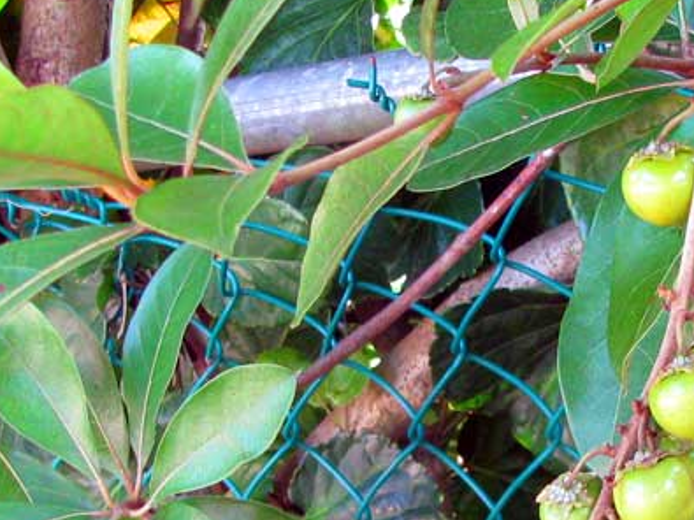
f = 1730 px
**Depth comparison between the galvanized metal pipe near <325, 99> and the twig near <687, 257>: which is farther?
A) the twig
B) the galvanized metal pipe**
B

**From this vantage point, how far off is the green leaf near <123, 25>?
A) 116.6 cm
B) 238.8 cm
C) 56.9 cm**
C

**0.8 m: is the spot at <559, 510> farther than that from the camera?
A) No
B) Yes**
A

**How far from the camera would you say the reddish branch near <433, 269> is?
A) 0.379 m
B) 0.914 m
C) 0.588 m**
B

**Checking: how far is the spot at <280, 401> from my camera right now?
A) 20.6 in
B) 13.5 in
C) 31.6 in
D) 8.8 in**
C

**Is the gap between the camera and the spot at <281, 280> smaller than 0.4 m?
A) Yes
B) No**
B

